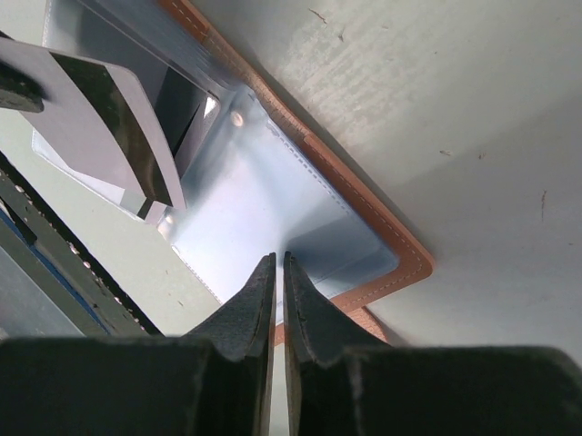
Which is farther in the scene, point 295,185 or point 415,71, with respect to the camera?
point 295,185

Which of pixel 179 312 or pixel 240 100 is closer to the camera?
pixel 240 100

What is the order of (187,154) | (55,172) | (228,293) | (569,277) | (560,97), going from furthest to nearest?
(55,172) → (228,293) → (187,154) → (569,277) → (560,97)

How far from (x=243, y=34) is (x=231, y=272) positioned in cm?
10.1

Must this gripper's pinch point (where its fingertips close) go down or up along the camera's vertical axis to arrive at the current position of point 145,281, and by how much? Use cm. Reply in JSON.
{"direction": "down", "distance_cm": 2.2}

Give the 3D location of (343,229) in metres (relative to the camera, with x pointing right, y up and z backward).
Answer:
(0.017, -0.004, -0.129)

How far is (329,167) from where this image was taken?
0.120 metres

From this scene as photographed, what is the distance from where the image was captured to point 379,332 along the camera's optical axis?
0.154m

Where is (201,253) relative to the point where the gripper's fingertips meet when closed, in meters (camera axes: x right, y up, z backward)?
(-0.036, 0.001, -0.028)

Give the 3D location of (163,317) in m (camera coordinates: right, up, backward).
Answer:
(-0.085, -0.066, -0.260)

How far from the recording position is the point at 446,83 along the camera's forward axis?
0.094 metres

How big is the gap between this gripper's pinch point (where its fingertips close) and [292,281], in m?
0.037

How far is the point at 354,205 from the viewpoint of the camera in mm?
123

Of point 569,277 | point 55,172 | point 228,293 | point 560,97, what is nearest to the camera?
point 560,97

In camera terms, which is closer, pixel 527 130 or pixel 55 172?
pixel 527 130

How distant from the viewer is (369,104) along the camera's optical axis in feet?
0.351

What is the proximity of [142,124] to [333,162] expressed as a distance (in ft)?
0.184

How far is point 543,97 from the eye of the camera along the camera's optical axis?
0.283ft

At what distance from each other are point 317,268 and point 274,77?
0.068m

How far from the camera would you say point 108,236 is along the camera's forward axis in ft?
0.764

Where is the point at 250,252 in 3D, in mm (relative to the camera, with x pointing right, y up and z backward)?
(-17, -14, -160)

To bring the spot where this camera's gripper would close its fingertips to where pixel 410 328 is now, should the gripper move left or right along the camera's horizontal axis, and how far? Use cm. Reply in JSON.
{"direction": "right", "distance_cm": 4.9}

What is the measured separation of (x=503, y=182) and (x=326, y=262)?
63mm

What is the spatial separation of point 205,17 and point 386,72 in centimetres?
5.7

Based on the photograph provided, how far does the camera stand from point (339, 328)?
0.080 m

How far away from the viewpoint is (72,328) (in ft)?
1.221

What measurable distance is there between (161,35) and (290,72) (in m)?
0.040
